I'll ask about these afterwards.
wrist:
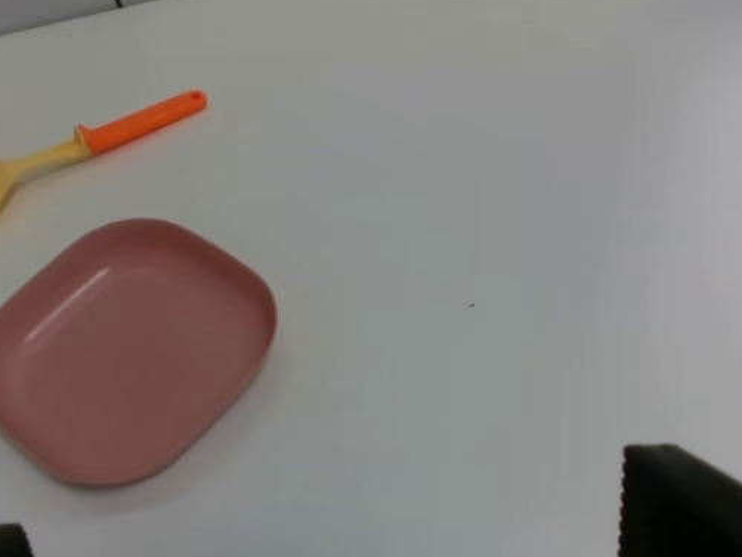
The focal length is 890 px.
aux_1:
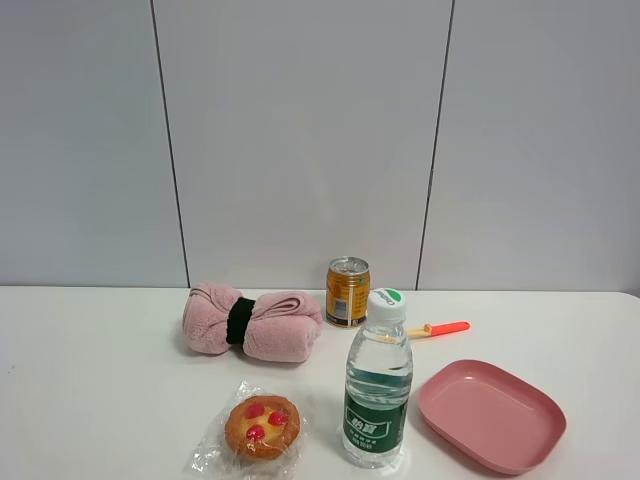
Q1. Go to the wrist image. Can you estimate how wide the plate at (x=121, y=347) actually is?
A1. About 5.8in.

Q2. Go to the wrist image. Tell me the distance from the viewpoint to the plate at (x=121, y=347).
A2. About 18.5in.

